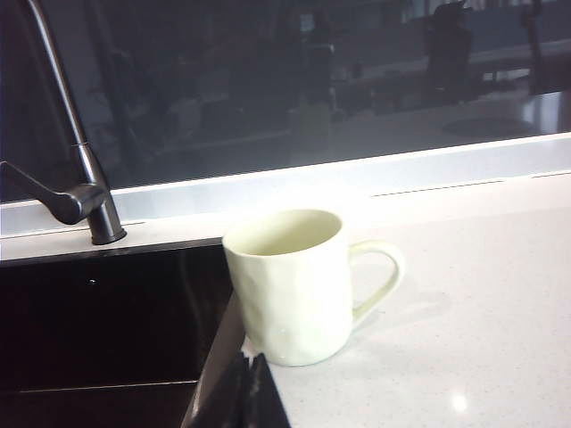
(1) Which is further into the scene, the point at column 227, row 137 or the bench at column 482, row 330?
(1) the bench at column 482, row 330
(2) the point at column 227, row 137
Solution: 2
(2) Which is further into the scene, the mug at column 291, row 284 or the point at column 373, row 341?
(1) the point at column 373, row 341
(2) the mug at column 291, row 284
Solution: 1
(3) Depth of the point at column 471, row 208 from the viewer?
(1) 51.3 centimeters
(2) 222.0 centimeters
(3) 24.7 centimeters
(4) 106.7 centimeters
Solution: 1
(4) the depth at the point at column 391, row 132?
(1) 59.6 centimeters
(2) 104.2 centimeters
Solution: 1
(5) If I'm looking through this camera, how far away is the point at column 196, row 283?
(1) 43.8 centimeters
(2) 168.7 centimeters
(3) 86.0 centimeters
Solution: 1
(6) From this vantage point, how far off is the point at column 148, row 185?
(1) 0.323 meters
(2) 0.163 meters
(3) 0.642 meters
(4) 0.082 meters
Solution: 3
